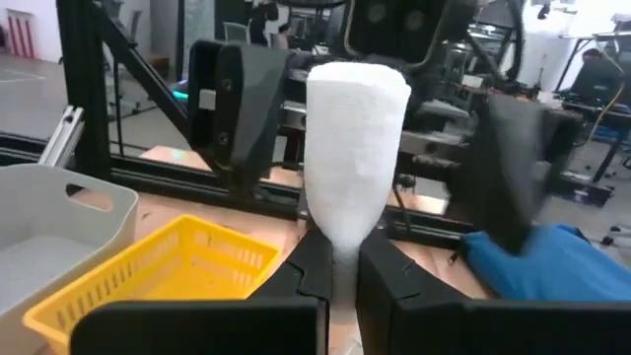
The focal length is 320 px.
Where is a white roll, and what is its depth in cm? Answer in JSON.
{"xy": [358, 92], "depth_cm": 8.0}
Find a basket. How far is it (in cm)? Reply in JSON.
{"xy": [195, 261], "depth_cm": 32.0}
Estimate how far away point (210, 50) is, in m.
0.138
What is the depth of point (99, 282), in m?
0.234
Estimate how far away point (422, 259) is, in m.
0.423
